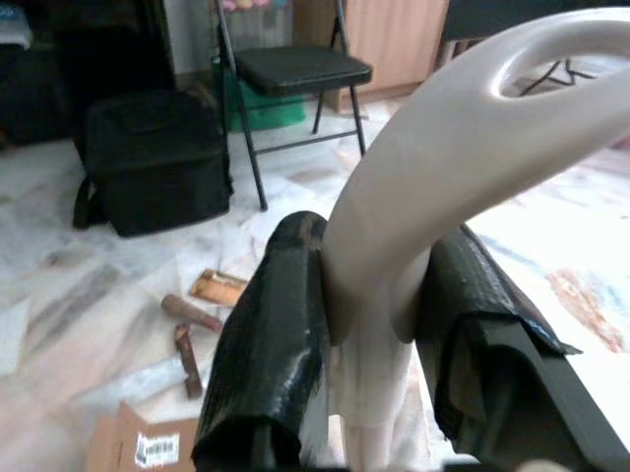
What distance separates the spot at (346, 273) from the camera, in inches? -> 2.6 inches
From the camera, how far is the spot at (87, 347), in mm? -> 879 millimeters
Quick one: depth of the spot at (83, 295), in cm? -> 98.0 centimeters
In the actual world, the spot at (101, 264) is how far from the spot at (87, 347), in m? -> 0.256 meters
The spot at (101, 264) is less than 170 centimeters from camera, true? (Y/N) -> Y
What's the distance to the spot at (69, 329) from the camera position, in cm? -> 90.9 centimeters
